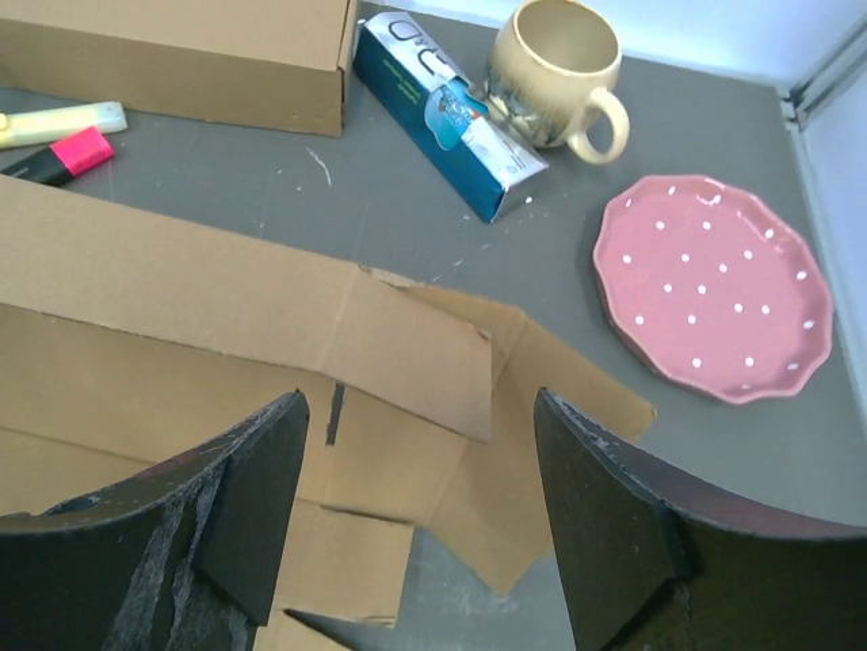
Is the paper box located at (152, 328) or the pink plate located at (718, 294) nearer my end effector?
the paper box
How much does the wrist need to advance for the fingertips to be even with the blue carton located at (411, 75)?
approx. 0.337 m
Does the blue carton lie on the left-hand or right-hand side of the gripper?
left
